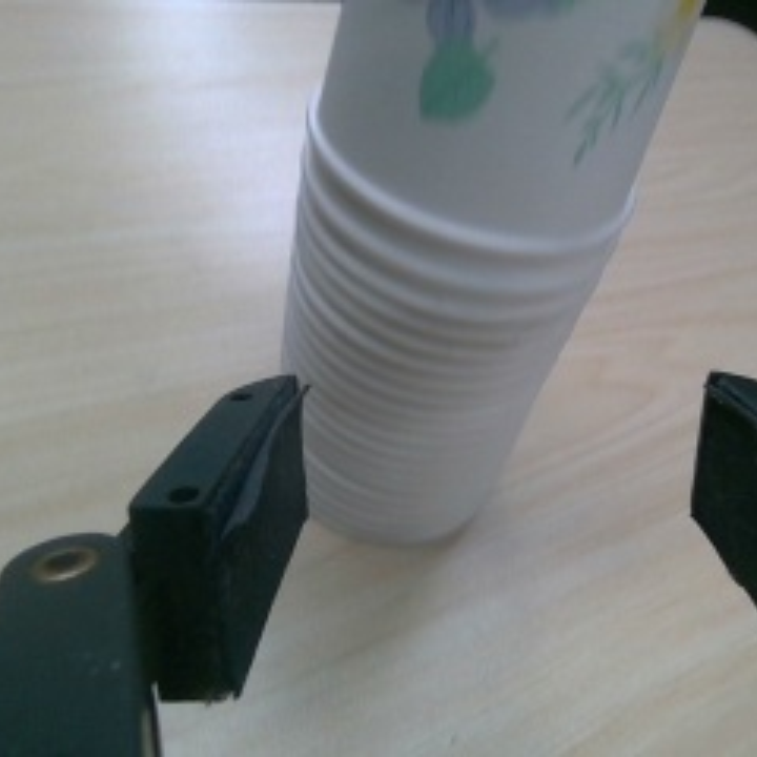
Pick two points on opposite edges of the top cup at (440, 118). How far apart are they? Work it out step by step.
Real size ≈ 6.4 cm
Opposite edges: (320, 118), (657, 118)
Size in the image = 657 − 320 = 337 px
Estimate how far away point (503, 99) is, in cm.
11.1
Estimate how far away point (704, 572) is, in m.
0.224
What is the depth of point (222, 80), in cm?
35.6
